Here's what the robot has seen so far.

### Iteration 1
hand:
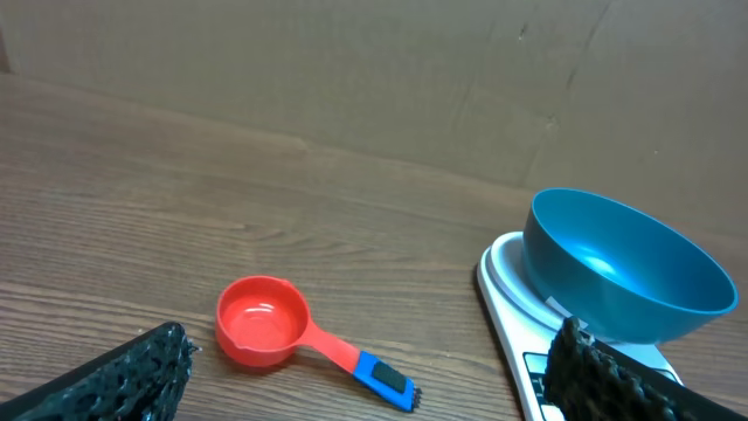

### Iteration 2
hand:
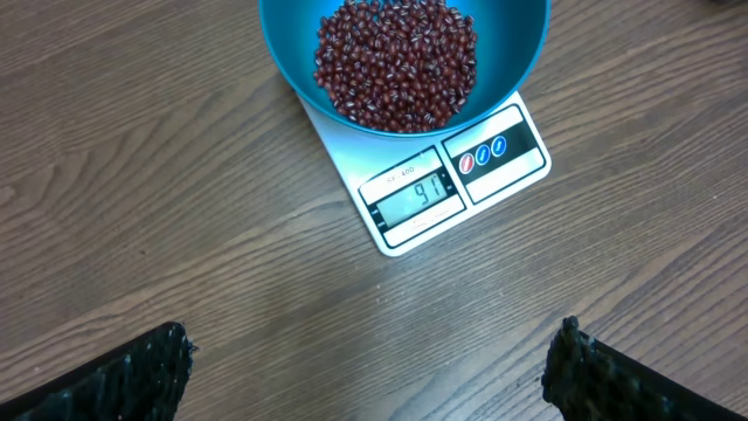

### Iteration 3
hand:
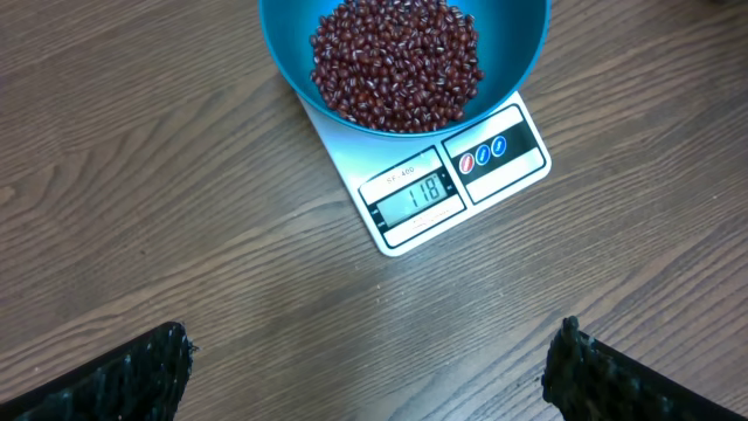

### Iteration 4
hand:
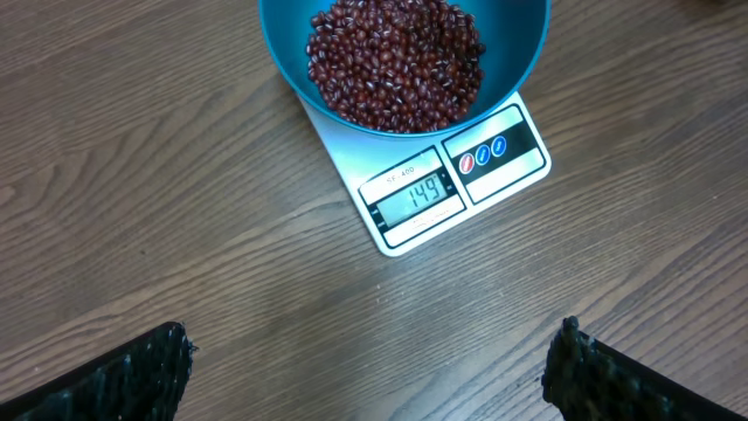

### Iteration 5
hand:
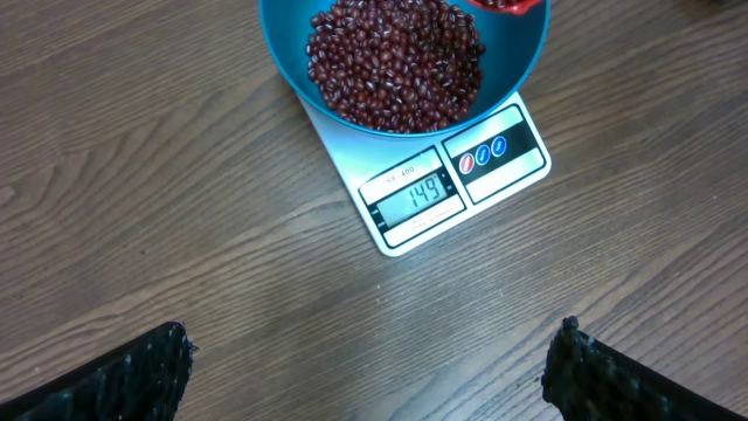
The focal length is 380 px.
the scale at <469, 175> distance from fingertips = 22 cm
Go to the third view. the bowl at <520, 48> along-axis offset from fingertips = 19 cm
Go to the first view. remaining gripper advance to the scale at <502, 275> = 22 cm
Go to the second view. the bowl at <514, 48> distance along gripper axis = 20 cm
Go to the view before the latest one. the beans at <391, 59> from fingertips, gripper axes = 1 cm right, 5 cm up, 20 cm forward
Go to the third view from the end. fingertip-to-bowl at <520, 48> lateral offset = 9 cm right
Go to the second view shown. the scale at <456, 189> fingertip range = 21 cm
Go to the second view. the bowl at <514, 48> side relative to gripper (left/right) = right
